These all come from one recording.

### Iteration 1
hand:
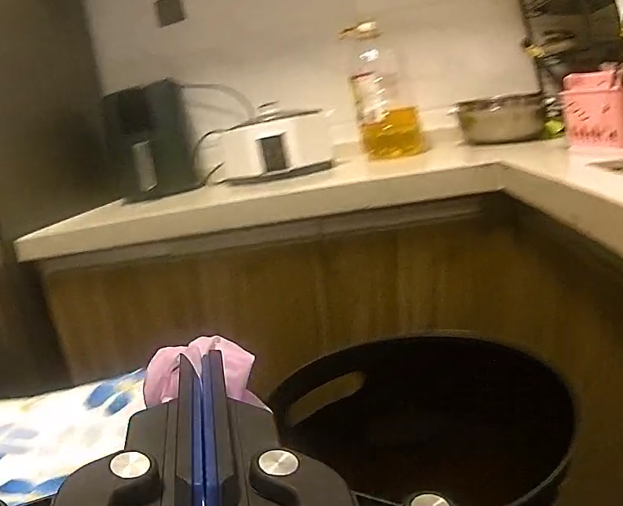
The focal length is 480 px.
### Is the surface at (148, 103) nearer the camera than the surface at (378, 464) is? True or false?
false

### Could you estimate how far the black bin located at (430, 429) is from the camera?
About 41 centimeters from the camera.

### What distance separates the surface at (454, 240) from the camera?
Maybe 84 centimeters.


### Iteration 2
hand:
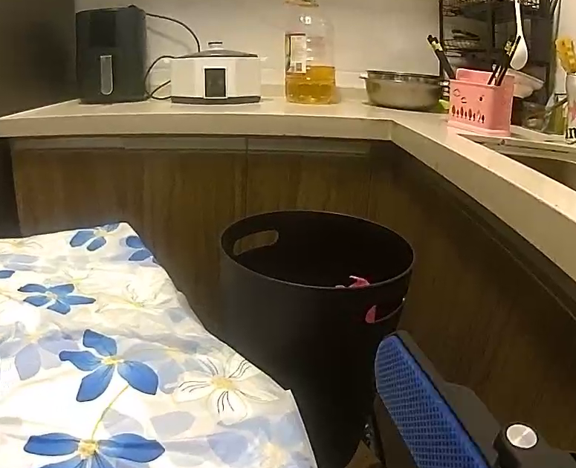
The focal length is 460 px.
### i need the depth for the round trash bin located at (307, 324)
Approximately 43 centimeters.

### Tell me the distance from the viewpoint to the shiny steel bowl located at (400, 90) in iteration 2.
Around 130 centimeters.

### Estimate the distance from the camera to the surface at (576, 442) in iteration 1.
That's 23 centimeters.

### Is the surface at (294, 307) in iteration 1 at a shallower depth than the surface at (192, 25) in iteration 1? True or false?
true

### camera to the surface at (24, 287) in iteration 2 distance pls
Depth: 49 centimeters.

